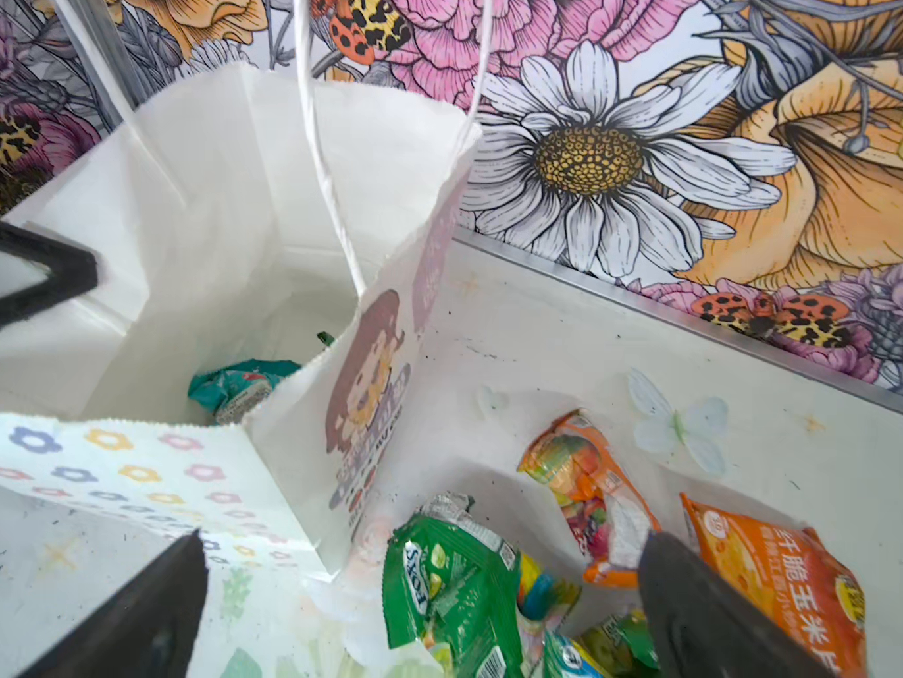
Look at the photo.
Input: To move the green snack packet at pixel (451, 569) onto the spot of the orange packet at pixel (780, 566) by the shortest path, which way does it go in the image, left or right?
Output: right
Input: With 12 o'clock as straight ahead, which is closer to the direction of the orange packet at pixel (780, 566) for a viewer at the camera looking where it looks: 3 o'clock or 9 o'clock?
Output: 3 o'clock
